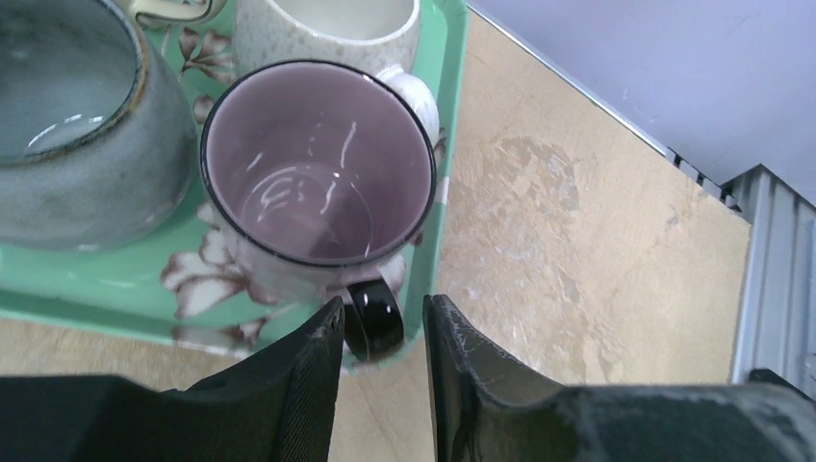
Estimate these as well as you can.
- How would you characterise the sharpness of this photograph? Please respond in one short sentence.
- The photograph is somewhat soft, with fine details appearing slightly blurred.
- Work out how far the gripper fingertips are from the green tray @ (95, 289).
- 14.7 centimeters
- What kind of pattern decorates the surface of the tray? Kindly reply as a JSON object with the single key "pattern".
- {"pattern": "floral"}
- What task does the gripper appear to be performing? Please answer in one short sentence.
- The gripper appears to be either grasping a mug by its handle or releasing it on the tray.
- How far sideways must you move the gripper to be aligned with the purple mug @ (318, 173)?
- left by 4.1 centimeters
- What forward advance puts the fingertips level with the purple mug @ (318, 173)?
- 8.4 centimeters
